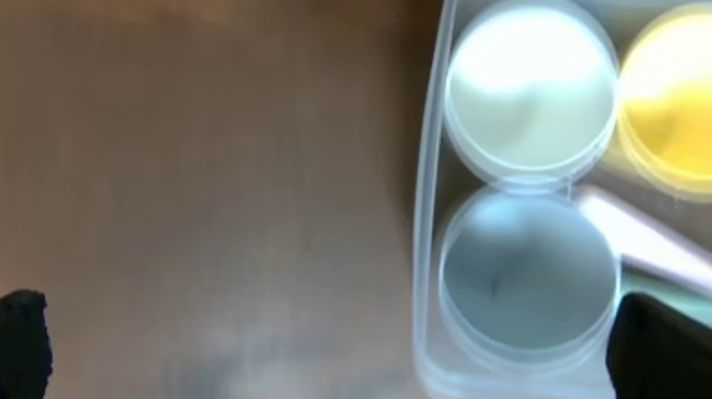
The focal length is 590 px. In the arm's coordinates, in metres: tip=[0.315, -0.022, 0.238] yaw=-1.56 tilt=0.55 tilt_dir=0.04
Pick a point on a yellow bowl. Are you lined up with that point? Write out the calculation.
Yellow bowl: at (707, 118)
Where the gripper would land: (326, 215)
Offset right in the image ~ 0.185 m
Offset up in the image ~ 0.052 m
Image right, in the arm's axes = (cos(yaw), sin(yaw)) = (cos(-1.56), sin(-1.56)) = (0.011, -1.000)
Image up, in the arm's axes = (-sin(yaw), cos(yaw)) = (1.000, 0.011)
Move = offset right * image right + offset up * image up = 0.185 * (0.011, -1.000) + 0.052 * (1.000, 0.011) = (0.054, -0.184) m
New position = tip + move = (0.315, -0.022) + (0.054, -0.184) = (0.369, -0.206) m
Distance to move = sqrt(0.054**2 + (-0.184)**2) = 0.192 m
Lined up (within 0.02 m)? 0.192 >= 0.02, so no
